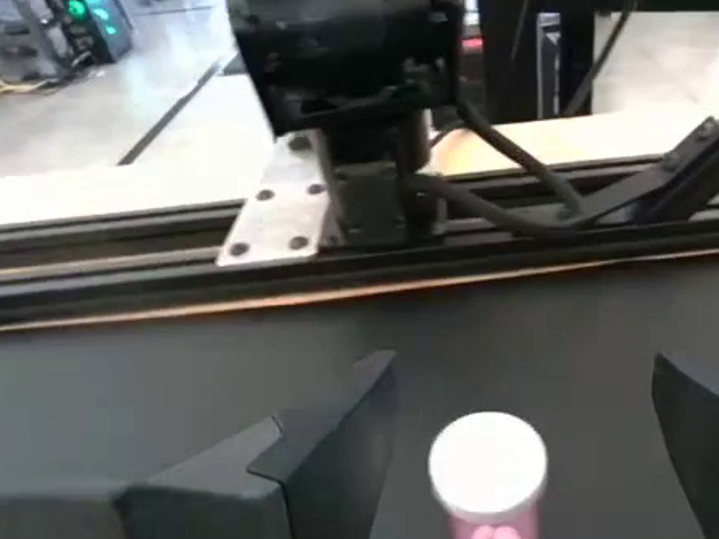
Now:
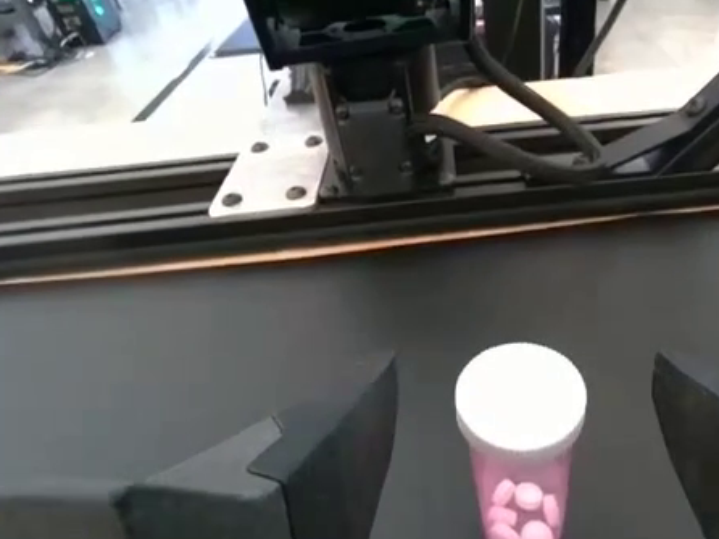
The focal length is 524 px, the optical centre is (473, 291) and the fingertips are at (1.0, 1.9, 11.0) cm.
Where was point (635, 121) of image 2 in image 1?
[621, 168]
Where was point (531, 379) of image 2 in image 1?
[498, 448]
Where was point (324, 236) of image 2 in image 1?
[325, 282]
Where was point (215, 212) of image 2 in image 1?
[222, 261]
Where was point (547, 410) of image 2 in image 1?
[513, 474]
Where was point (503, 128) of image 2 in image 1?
[499, 174]
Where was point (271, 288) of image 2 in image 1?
[275, 330]
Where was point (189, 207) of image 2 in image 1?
[197, 252]
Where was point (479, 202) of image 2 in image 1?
[470, 251]
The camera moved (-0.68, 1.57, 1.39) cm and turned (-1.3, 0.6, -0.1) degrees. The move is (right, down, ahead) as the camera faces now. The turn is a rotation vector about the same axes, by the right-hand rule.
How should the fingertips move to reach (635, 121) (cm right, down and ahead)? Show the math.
Match in image 1: (621, 168)
Lens distortion: small
Corrected for the turn = (621, 168) rotated by (1.3, -0.6, 0.1) degrees = (616, 156)
Shift in y = 156 − 121 = 35 px
Pixels from centre = 156 − 291 = -135 px
Depth = (focal length × move down − pixels from centre × move ahead) ÷ shift = (524 × 1.57 − (-135) × 1.39) ÷ 35 = (822.68 − (-187.65)) ÷ 35 = 1010.33 ÷ 35 = 28.9 cm
Right of the camera = (x − centre x) × depth ÷ focal length = (635 − 473) × 28.9 ÷ 524 = 8.9 cm
Down from the camera = (y − centre y) × depth ÷ focal length = (121 − 291) × 28.9 ÷ 524 = -9.4 cm
Offset = (right, down, depth) − fingertips = (8.9, -9.4, 28.9) − (1.0, 1.9, 11.0) = (7.9, -11.3, 17.9) cm
Would the fingertips close on that exact spot? no
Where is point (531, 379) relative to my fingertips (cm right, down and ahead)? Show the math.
Match in image 1: (498, 448)
Lens distortion: small
Corrected for the turn = (498, 448) rotated by (1.3, -0.6, 0.1) degrees = (492, 435)
Shift in y = 435 − 379 = 56 px
Pixels from centre = 435 − 291 = 144 px
Depth = (focal length × move down − pixels from centre × move ahead) ÷ shift = (524 × 1.57 − 144 × 1.39) ÷ 56 = (822.68 − 200.16) ÷ 56 = 622.52 ÷ 56 = 11.1 cm
Right of the camera = (x − centre x) × depth ÷ focal length = (531 − 473) × 11.1 ÷ 524 = 1.2 cm
Down from the camera = (y − centre y) × depth ÷ focal length = (379 − 291) × 11.1 ÷ 524 = 1.9 cm
Offset = (right, down, depth) − fingertips = (1.2, 1.9, 11.1) − (1.0, 1.9, 11.0) = (0.2, 0.0, 0.1) cm
Would the fingertips close on that exact spot? yes
